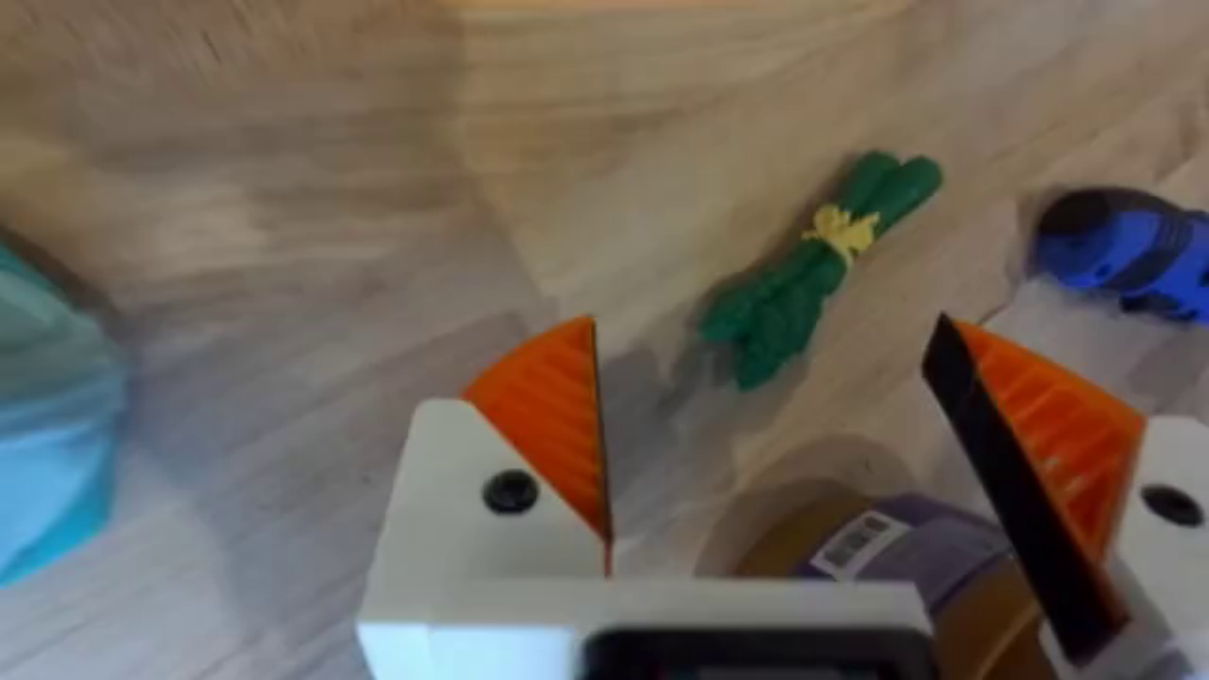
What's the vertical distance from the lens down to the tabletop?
~18.3cm.
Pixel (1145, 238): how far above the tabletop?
~3.8cm.
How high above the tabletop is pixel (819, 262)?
~1.9cm.
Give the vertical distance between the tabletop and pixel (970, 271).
~0.0cm.
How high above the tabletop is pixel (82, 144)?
~0.0cm.
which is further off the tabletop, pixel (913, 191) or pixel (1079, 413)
Pixel (1079, 413).
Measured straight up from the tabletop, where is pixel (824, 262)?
~2.0cm.
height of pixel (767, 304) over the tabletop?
~1.7cm.
